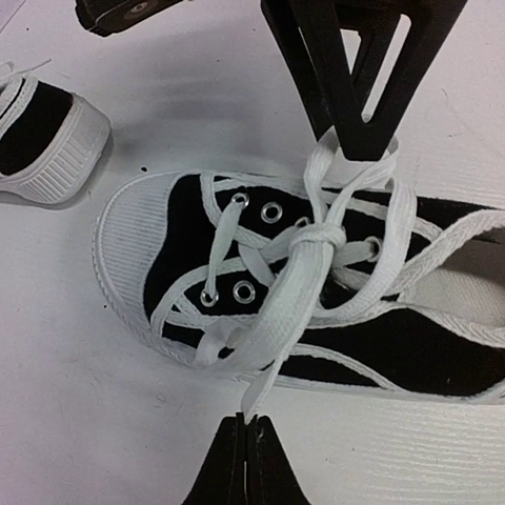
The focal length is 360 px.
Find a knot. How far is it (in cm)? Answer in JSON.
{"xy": [320, 231], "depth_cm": 10.6}
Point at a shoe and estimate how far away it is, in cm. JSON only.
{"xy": [21, 136], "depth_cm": 17.3}
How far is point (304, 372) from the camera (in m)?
0.127
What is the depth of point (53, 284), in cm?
21.1
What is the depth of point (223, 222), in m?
0.141
